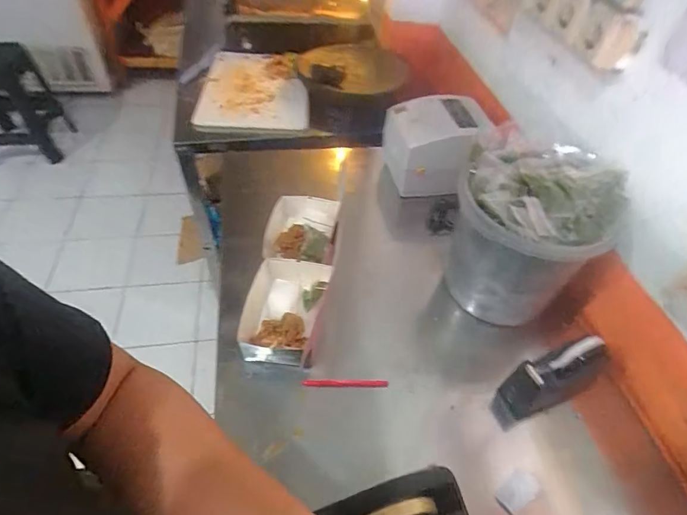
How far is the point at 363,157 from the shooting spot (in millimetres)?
1032

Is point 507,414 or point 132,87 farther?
point 132,87

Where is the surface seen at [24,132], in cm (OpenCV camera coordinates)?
(-148.9, -58.7, 205.9)

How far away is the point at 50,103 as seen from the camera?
2142mm

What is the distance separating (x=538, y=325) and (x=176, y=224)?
1.69 m

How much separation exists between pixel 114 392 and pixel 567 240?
60.1 centimetres

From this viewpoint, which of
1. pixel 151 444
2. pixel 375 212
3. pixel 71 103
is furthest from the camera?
pixel 71 103

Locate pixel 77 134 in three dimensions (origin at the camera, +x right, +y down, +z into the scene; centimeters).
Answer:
(-129.9, -60.6, 214.4)

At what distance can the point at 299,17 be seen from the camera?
49.51 inches

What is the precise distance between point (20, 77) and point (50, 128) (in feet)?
0.86

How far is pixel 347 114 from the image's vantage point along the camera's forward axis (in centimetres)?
116.7

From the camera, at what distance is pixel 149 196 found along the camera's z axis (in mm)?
1983

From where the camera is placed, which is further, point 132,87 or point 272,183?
point 132,87

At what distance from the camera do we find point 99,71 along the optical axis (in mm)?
2225

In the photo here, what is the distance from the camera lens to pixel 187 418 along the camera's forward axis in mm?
353

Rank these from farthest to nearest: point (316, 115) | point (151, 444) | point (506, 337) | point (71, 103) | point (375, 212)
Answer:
1. point (71, 103)
2. point (316, 115)
3. point (375, 212)
4. point (506, 337)
5. point (151, 444)

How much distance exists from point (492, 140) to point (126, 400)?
64.5 centimetres

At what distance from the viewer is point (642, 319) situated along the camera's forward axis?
27.20 inches

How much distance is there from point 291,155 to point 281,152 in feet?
0.09

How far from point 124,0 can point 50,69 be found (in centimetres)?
50.7

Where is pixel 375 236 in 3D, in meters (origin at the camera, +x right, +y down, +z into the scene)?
(0.084, -0.055, 1.098)

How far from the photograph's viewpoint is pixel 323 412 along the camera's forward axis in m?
0.66

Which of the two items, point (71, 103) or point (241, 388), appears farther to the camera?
point (71, 103)
